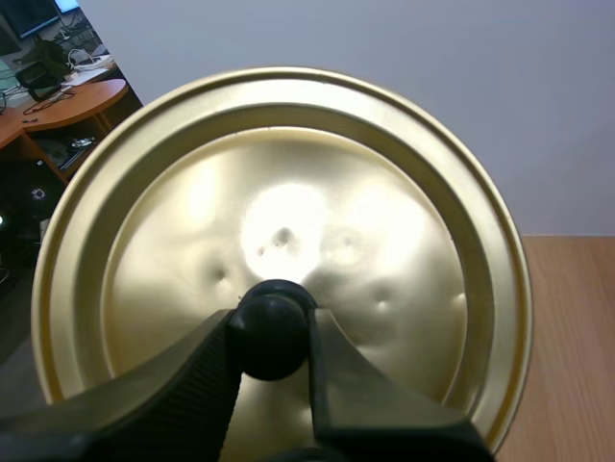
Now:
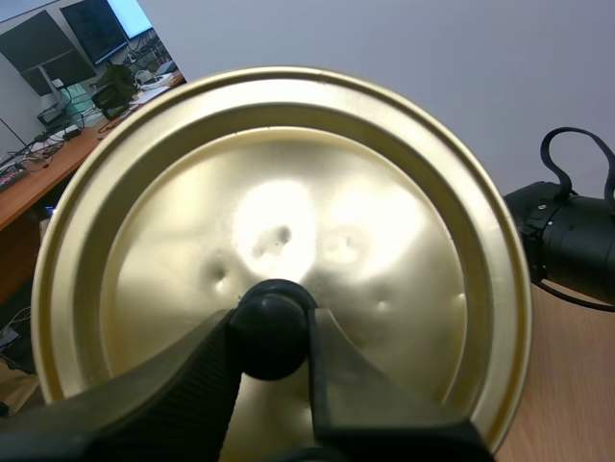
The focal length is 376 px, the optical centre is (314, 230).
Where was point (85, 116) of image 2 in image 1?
[7, 95]
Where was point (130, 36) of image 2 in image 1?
[62, 10]
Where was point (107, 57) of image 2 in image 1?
[34, 31]
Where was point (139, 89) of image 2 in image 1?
[73, 70]
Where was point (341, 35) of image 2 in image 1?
[283, 30]
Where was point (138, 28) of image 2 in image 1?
[73, 2]
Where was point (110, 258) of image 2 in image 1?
moved
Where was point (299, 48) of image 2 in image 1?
[239, 41]
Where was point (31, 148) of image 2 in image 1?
out of view
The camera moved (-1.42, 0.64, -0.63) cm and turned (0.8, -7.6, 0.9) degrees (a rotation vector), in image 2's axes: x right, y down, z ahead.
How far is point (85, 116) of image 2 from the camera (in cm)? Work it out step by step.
Same point in image 1: (7, 95)
Lens distortion: small
Without the rotation = (7, 95) rotated by (-0.8, 7.6, -0.9) degrees = (82, 117)
Parallax in x = 82 - 85 = -3 px, too small to triangulate
Depth ≈ 247.6 cm
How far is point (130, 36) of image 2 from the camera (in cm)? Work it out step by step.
Same point in image 1: (62, 10)
Lens distortion: small
Without the rotation = (62, 10) rotated by (-0.8, 7.6, -0.9) degrees = (127, 36)
Parallax in x = 127 - 130 = -3 px, too small to triangulate
Depth ≈ 284.3 cm
